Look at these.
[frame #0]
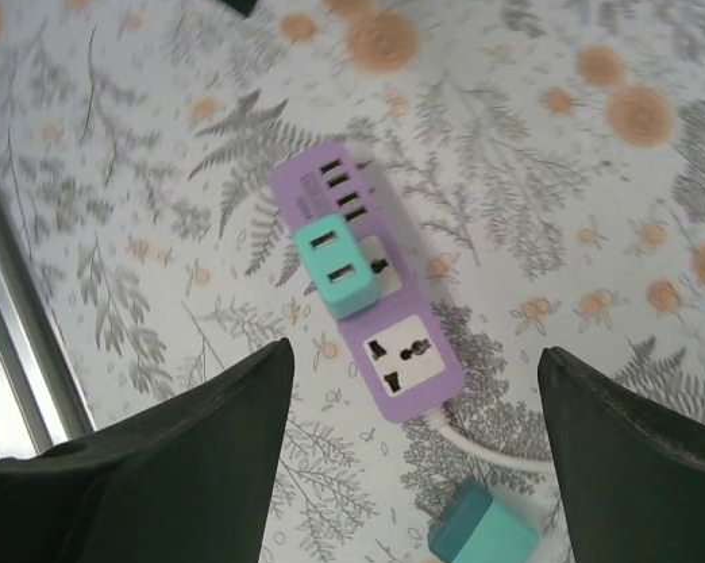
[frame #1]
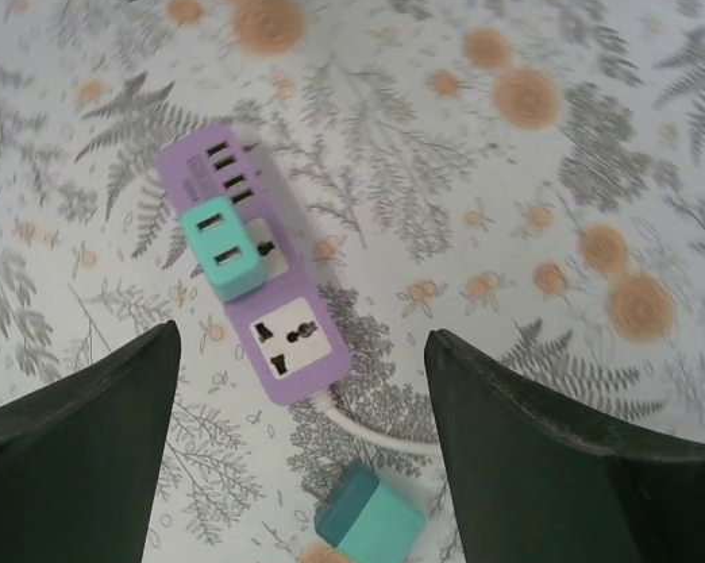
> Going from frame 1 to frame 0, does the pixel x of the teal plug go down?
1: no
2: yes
1
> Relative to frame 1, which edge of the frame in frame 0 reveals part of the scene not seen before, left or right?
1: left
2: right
1
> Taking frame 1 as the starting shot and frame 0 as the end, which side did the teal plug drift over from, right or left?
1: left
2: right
1
